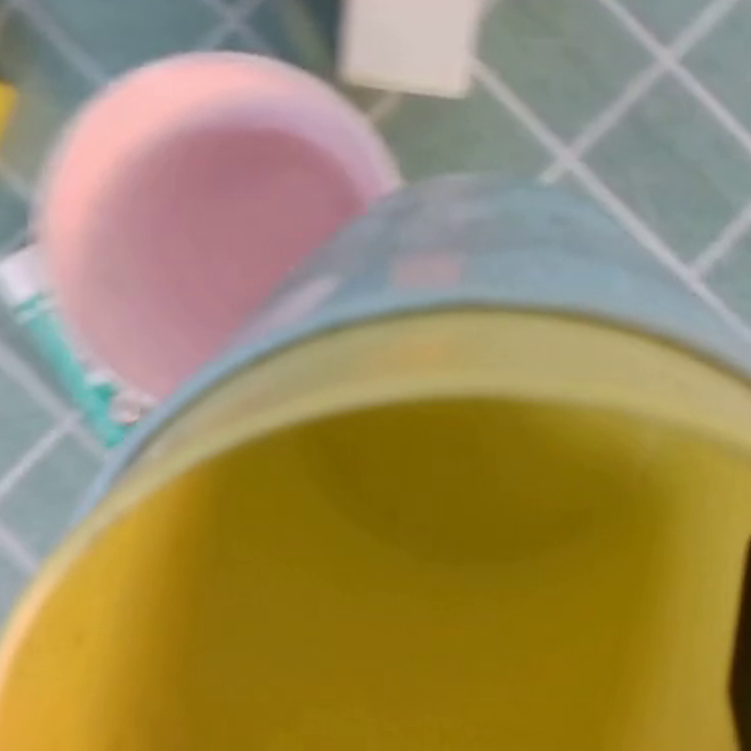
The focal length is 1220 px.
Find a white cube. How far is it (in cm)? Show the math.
Pixel: (411, 15)
Edge pixels: (342, 15), (477, 33)
Apparent span = √((477 - 342)² + (33 - 15)²) = 136 px
True span ≈ 3.8 cm
Distance = focal length · true span / apparent span = 1220 · 3.8 / 136 = 34.1 cm
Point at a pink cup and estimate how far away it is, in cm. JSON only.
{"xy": [212, 167], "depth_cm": 33.5}
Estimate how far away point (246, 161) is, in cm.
34.1
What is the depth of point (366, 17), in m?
0.339
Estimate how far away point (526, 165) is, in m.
0.372
